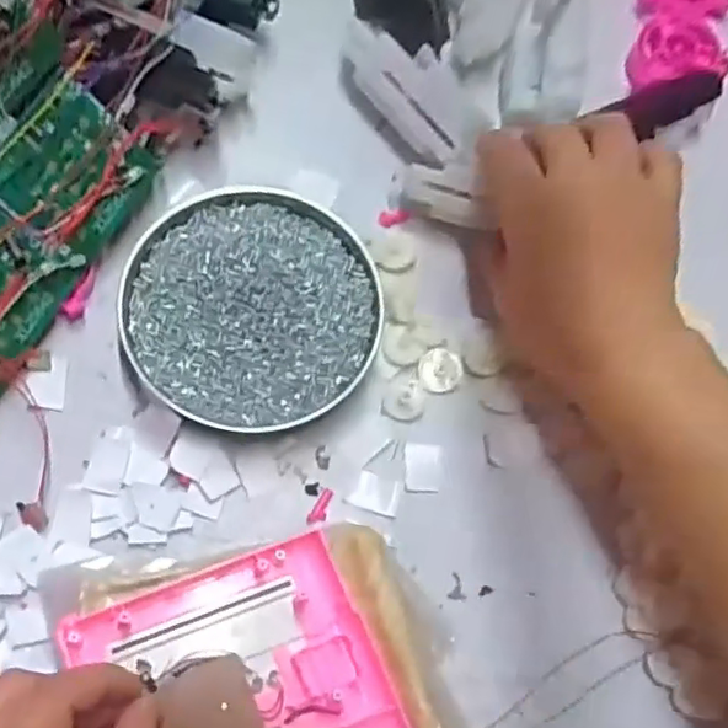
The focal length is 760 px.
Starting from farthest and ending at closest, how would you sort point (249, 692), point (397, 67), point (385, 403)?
point (397, 67) → point (385, 403) → point (249, 692)

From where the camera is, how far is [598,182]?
40.9 cm

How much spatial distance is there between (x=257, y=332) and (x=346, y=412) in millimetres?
64

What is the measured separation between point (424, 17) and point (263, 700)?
393 millimetres

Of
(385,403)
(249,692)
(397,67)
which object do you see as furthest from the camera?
(397,67)

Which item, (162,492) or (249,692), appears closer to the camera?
(249,692)

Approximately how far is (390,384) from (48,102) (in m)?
0.226

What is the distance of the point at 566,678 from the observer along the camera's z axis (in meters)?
0.372

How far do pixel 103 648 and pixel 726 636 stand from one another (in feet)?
0.932

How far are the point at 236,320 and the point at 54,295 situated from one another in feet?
0.320

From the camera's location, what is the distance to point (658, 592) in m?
0.400

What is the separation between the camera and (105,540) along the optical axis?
368 mm

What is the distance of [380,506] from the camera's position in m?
0.399

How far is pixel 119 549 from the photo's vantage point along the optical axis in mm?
370

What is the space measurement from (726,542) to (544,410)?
10.9 centimetres

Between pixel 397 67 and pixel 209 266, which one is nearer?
pixel 209 266

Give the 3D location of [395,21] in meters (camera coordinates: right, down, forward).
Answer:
(0.010, -0.191, 0.513)

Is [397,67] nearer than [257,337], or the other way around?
[257,337]

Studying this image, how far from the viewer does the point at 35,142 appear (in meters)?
0.393

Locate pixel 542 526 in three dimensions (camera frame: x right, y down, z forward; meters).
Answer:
(0.091, 0.089, 0.411)

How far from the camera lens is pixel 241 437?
39.4 centimetres

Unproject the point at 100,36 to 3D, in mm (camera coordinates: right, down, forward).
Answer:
(-140, -163, 421)

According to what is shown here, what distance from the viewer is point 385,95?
47.8cm
